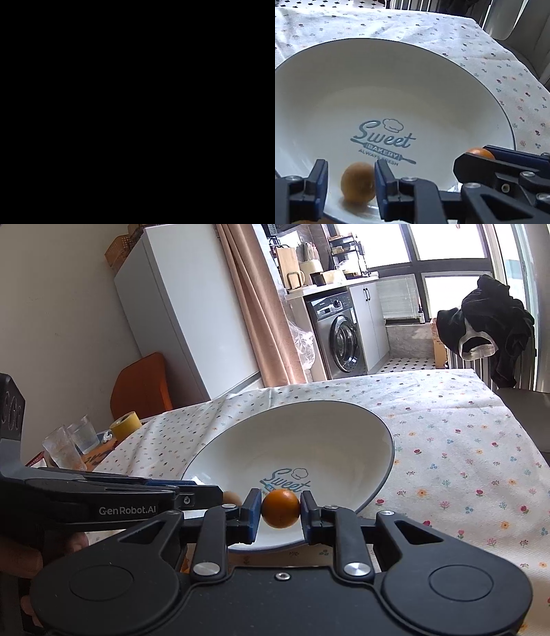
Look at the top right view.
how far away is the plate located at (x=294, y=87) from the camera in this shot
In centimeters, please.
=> 22.4cm
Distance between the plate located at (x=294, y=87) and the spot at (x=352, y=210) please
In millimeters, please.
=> 118mm
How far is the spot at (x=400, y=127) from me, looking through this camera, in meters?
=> 0.252m
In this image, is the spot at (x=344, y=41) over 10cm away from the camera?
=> yes
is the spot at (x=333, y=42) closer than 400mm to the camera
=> yes
